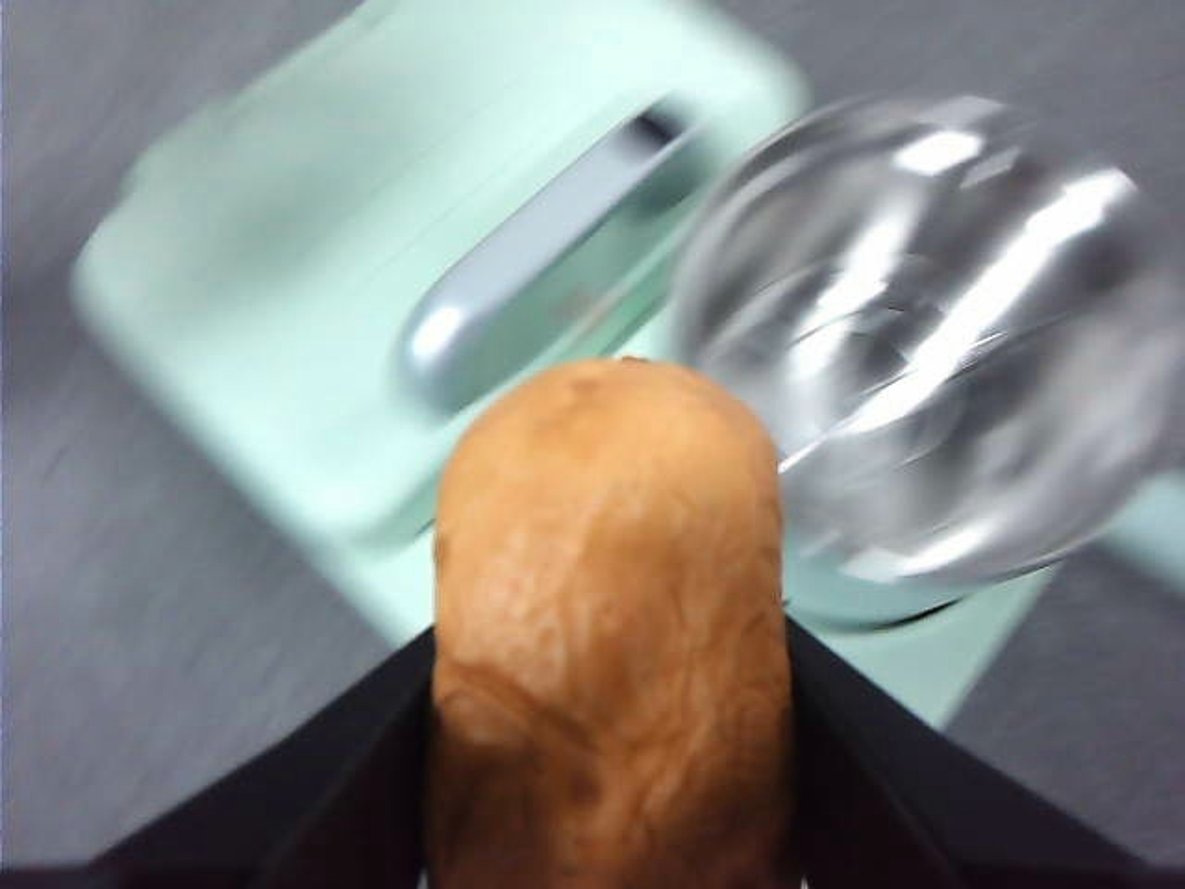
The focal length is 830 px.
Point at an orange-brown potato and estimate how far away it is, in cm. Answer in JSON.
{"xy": [611, 680], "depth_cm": 8.5}
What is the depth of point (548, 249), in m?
0.27
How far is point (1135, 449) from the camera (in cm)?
24.1
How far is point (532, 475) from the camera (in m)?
0.09
